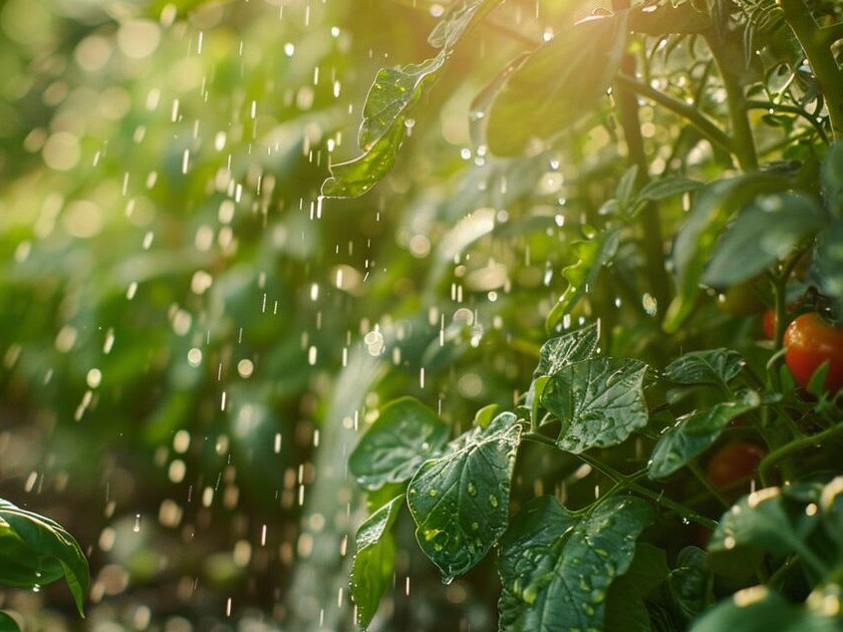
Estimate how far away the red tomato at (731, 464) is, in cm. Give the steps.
Edges: (706, 473), (764, 453)
Real size ~ 3.6 cm
Apparent size = sqrt((764 - 706)**2 + (473 - 453)**2) = 61 px
Focal length ~ 930 px
Distance = focal length * real size / apparent size = 930 * 3.6 / 61 = 54.9 cm
